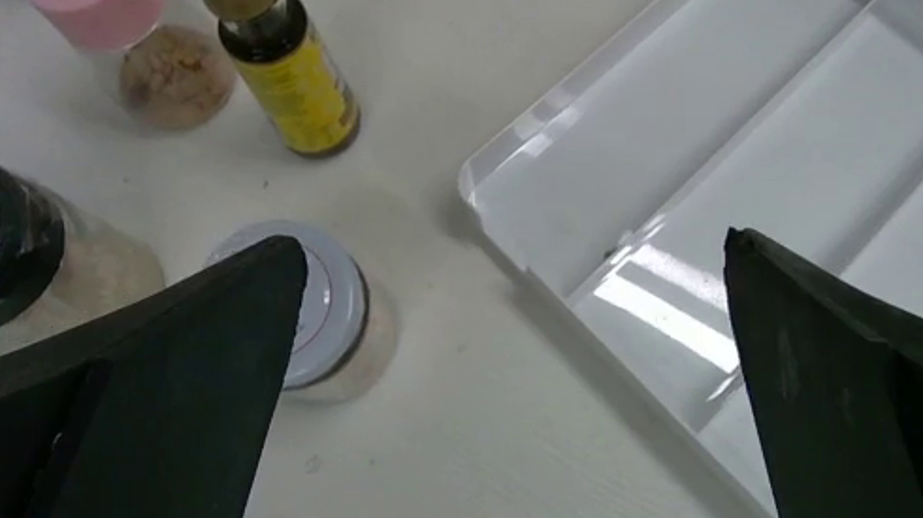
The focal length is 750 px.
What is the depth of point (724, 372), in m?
0.35
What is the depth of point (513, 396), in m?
0.35
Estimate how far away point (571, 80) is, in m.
0.40
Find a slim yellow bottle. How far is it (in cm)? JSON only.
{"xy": [274, 44], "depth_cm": 29.5}
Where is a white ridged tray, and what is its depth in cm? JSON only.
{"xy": [801, 95], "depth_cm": 40.9}
